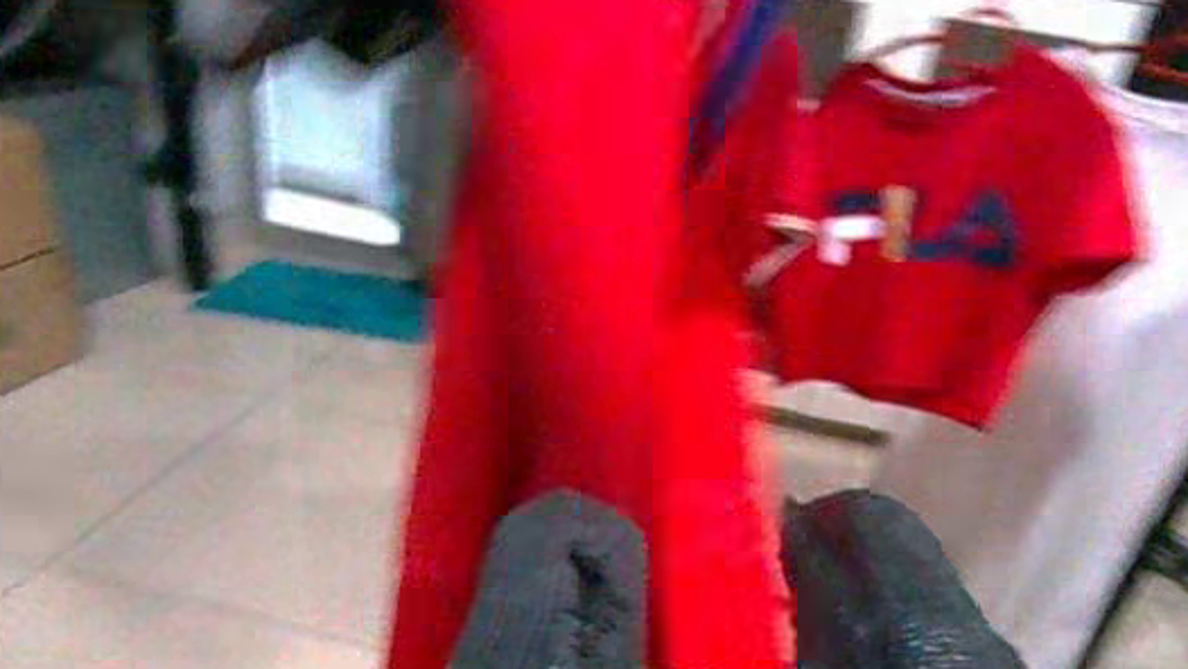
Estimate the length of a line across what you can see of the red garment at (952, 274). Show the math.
Actual span ≈ 33.3 cm
Endpoints: (921, 408), (1002, 67)
Span in pixels = √((1002 − 921)² + (408 − 67)²) = 350 px
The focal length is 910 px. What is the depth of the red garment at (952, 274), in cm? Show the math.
Depth = focal length × actual span / span in pixels = 910 × 33.3 / 350 = 86.6 cm
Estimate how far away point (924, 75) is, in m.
0.917
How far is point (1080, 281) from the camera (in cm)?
82.3
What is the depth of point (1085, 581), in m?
1.003
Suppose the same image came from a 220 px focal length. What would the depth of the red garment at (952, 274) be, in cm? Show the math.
Depth = focal length × actual span / span in pixels = 220 × 33.3 / 350 = 20.9 cm
